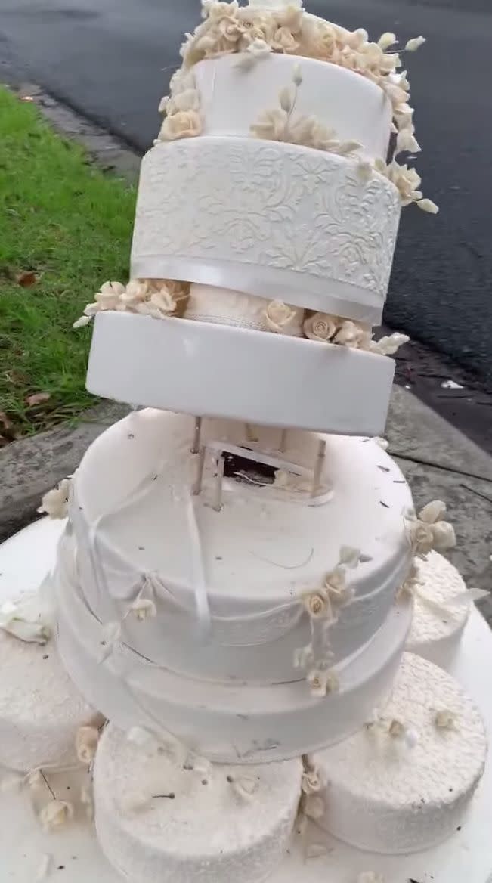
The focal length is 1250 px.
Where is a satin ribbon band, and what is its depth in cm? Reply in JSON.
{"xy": [267, 284], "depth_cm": 107.9}
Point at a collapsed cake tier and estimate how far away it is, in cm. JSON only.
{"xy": [237, 574], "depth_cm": 111.7}
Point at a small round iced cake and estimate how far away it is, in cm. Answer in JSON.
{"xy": [406, 766], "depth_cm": 117.4}
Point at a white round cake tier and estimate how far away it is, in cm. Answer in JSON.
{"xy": [218, 703], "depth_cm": 113.8}
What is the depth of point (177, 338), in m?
1.069
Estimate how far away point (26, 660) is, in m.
1.258
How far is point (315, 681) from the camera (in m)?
1.129
